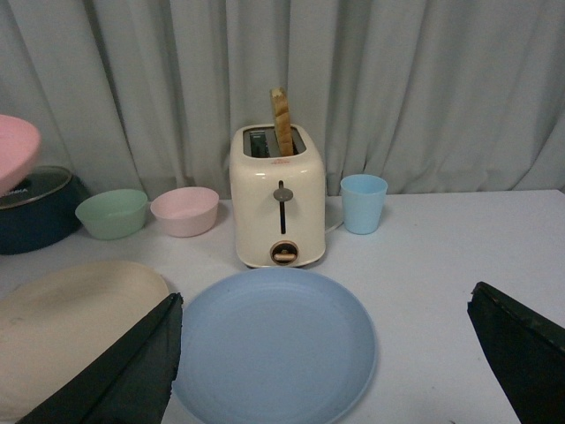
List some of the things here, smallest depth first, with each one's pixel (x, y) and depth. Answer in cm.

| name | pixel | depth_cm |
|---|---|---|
| blue plate | [261, 345] | 39.2 |
| beige plate | [52, 327] | 42.2 |
| cream toaster | [279, 200] | 43.2 |
| bread slice | [279, 102] | 47.6 |
| light blue cup | [363, 195] | 54.7 |
| dark blue pot | [39, 213] | 55.1 |
| green bowl | [118, 213] | 65.2 |
| pink bowl | [184, 212] | 65.4 |

